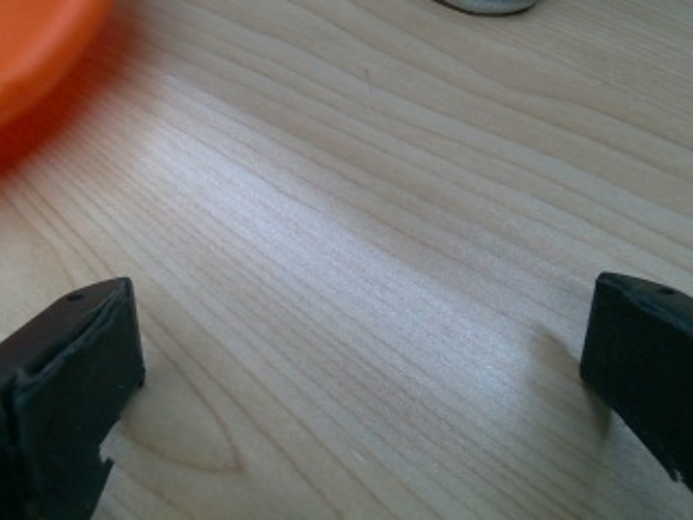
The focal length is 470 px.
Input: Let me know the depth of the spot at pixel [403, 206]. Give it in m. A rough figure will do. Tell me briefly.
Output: The spot at pixel [403, 206] appears at a camera distance of 0.12 meters.
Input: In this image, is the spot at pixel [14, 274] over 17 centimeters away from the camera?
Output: no
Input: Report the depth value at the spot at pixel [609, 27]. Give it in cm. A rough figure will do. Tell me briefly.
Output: The spot at pixel [609, 27] appears at a camera distance of 15 centimeters.
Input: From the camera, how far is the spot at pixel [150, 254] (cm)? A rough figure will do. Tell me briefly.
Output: The estimated depth of the spot at pixel [150, 254] from the camera is 11 centimeters.
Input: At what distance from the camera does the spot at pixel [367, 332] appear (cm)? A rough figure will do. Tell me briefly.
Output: The spot at pixel [367, 332] has a depth from the camera of 10 centimeters.
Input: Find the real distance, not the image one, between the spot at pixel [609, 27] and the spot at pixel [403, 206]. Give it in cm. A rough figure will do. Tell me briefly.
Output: Between the spot at pixel [609, 27] and the spot at pixel [403, 206], the distance is 10 centimeters.
